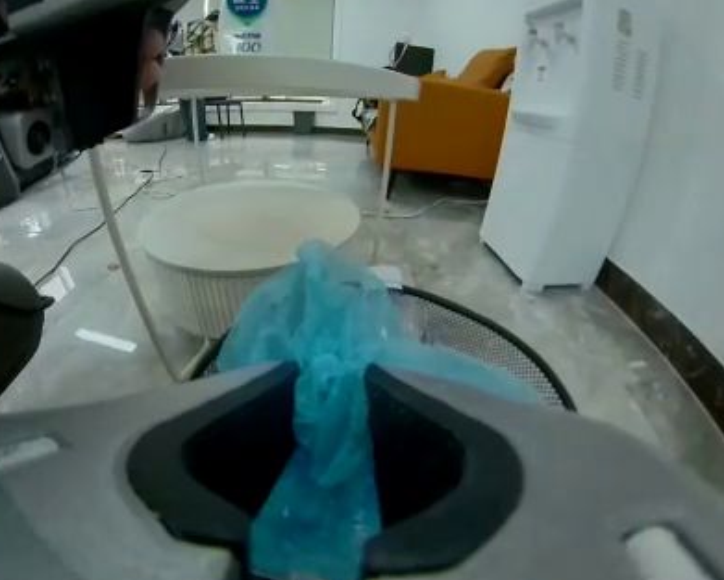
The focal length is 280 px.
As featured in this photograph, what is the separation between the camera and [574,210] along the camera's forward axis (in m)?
0.605

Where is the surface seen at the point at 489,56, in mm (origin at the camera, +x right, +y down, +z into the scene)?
(702, -1147, 1060)

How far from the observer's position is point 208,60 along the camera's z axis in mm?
145

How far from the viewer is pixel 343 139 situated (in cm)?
287.2

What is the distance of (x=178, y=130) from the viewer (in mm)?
2543

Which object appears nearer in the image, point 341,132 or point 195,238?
point 195,238

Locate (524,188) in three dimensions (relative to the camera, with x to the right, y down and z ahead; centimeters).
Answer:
(46.8, -26.6, 70.2)

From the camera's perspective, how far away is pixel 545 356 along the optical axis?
22.30 inches

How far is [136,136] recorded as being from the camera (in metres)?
2.326

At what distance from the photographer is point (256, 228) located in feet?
1.549

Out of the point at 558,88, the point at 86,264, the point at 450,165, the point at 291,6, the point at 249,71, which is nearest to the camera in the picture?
the point at 249,71

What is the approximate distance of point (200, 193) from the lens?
1.884ft

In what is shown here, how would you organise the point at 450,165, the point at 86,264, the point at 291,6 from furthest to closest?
the point at 291,6 > the point at 450,165 > the point at 86,264

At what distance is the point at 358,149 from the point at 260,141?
108.9 cm

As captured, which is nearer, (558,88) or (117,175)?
(558,88)

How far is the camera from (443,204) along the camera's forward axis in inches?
50.43

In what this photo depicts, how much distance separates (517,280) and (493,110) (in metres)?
0.782

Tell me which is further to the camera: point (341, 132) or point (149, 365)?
point (341, 132)

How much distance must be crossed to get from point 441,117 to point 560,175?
681mm

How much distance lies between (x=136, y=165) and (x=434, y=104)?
2.044 m

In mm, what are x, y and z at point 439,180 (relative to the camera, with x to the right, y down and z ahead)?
(504, -670, 1644)

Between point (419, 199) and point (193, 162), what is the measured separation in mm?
1613

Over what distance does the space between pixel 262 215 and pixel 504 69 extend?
1366mm
